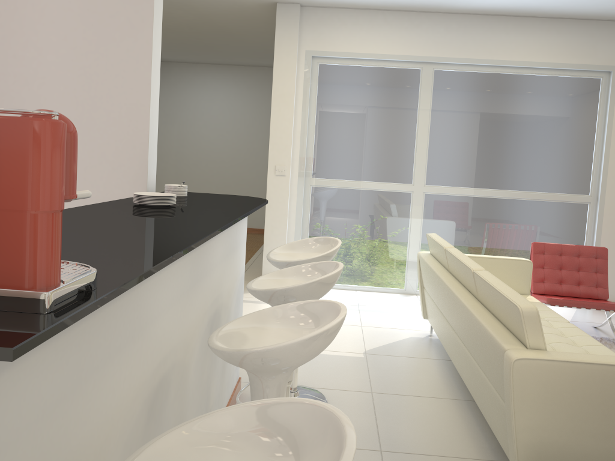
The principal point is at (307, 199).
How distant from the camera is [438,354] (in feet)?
13.9

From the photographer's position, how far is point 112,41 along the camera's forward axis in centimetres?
321

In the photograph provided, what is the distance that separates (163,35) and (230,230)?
603cm

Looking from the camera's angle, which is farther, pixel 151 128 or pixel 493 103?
pixel 493 103

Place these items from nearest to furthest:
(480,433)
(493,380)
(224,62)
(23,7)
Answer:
1. (493,380)
2. (480,433)
3. (23,7)
4. (224,62)

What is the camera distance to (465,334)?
3040mm

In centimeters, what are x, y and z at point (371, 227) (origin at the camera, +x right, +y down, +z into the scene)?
(74, 32, 614)

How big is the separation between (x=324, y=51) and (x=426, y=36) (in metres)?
1.14

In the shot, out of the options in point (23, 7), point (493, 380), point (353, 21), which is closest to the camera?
point (493, 380)

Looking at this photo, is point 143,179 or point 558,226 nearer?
point 143,179

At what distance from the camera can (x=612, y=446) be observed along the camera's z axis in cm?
216

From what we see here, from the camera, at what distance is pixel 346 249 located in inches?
243

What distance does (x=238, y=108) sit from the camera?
10.2m

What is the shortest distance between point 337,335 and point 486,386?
78.0 inches

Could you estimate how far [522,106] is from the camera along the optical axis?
5951 mm

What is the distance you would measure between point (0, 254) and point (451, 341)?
3.16m

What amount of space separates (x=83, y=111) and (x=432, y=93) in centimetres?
396

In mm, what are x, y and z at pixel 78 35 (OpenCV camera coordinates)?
(-1388, -994, 3221)

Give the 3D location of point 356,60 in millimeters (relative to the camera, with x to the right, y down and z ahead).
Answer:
(553, -1561, 6003)

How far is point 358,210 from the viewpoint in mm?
6131

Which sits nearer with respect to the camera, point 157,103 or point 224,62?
point 157,103

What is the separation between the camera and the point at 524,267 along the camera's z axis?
4566 millimetres

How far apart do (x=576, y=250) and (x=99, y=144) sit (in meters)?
4.39
